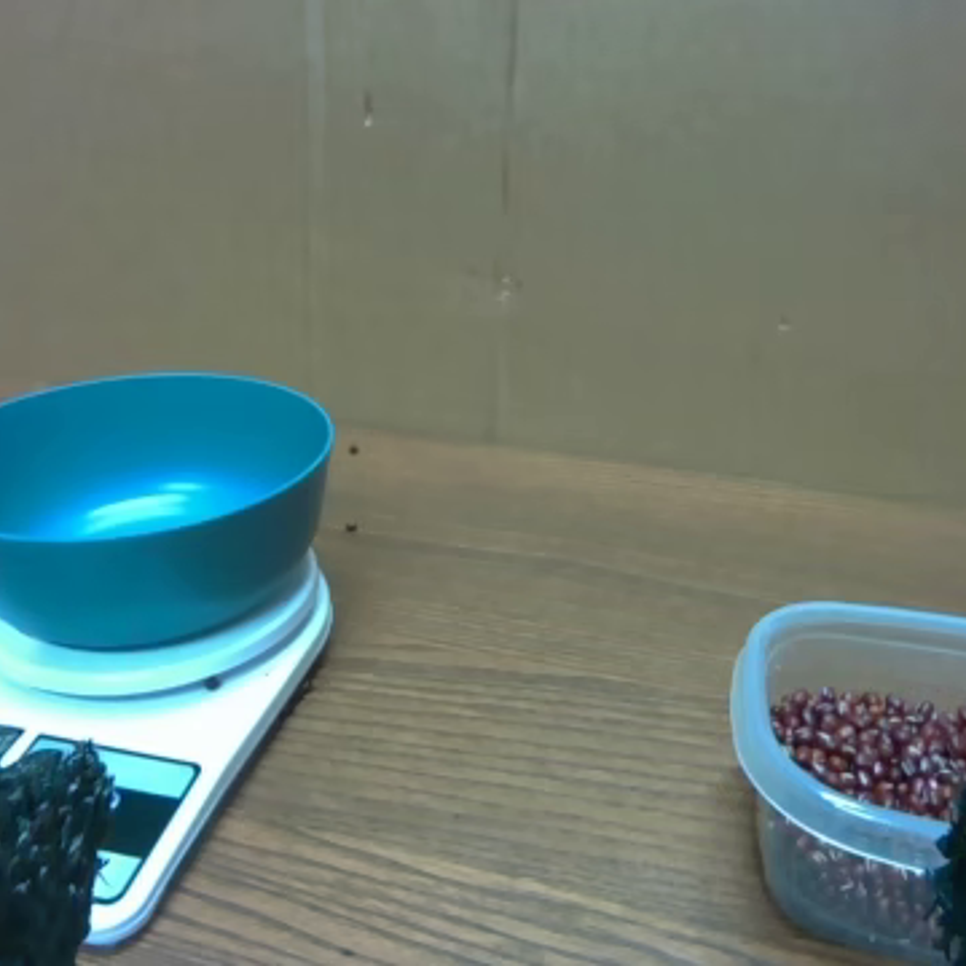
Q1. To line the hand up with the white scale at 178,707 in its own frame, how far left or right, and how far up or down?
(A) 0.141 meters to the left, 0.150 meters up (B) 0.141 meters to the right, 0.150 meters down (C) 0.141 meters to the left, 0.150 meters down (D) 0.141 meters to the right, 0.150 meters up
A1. C

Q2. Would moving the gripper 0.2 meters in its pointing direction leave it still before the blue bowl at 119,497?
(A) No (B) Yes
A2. B

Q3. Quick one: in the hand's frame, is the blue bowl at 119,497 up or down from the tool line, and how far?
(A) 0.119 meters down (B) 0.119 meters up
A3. A

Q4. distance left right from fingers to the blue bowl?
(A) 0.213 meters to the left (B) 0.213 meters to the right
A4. A

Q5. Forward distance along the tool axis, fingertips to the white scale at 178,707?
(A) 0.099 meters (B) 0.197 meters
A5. B

